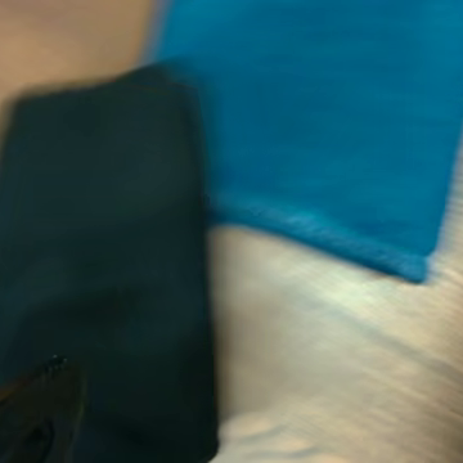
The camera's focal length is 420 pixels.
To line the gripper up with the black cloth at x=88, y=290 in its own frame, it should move 10.8 centimetres to the left and 5.9 centimetres down.
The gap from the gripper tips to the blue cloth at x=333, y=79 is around 21.1 centimetres.
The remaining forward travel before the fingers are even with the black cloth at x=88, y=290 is 12.4 centimetres.
